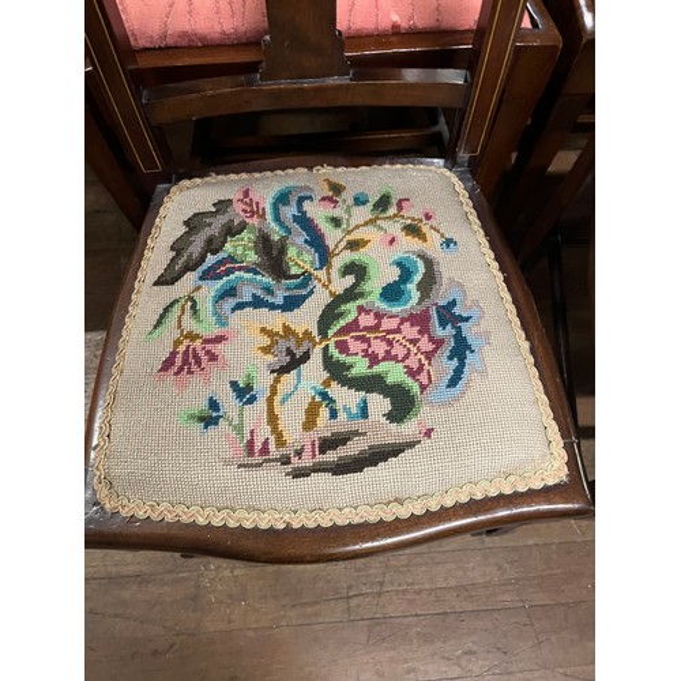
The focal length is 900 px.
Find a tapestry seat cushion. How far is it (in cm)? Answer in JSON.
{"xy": [319, 358], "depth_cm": 89.4}
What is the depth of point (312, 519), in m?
0.845
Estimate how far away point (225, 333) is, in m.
0.911
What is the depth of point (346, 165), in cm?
103.8
